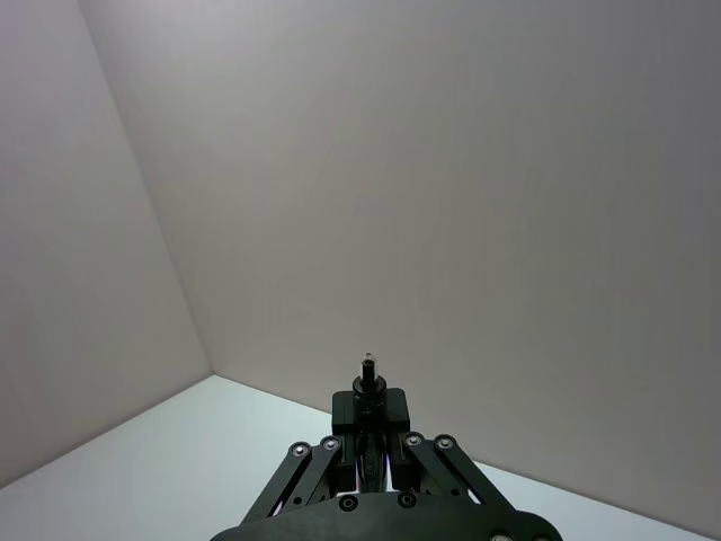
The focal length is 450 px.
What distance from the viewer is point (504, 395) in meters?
0.478

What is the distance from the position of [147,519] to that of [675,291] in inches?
25.91

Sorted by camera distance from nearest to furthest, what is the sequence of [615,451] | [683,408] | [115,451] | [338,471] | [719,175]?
[338,471] < [719,175] < [683,408] < [615,451] < [115,451]

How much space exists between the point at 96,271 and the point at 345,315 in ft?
1.689

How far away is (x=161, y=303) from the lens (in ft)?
2.982

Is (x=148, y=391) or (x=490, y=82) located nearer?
(x=490, y=82)

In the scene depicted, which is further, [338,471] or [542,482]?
[542,482]

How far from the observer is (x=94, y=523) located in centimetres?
60.4

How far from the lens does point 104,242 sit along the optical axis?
0.826 m

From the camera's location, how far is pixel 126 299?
86.0 cm

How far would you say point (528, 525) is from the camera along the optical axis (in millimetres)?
96

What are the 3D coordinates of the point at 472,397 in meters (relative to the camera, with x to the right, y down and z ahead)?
(0.131, 0.146, 0.510)

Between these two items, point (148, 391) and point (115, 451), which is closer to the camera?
point (115, 451)

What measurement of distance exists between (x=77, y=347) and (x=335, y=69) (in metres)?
0.688

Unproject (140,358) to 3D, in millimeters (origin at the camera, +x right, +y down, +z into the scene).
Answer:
(-436, 176, 882)

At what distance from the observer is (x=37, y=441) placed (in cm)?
76.7

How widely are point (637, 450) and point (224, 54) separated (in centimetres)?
64.6

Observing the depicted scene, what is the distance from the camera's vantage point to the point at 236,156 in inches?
25.36

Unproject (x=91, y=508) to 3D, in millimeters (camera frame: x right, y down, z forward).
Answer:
(-385, 344, 635)

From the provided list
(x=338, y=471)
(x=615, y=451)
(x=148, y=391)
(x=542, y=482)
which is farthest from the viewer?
(x=148, y=391)

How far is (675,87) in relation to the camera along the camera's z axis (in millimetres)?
287

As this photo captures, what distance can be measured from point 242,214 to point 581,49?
510mm

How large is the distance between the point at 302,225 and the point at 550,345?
0.344 m
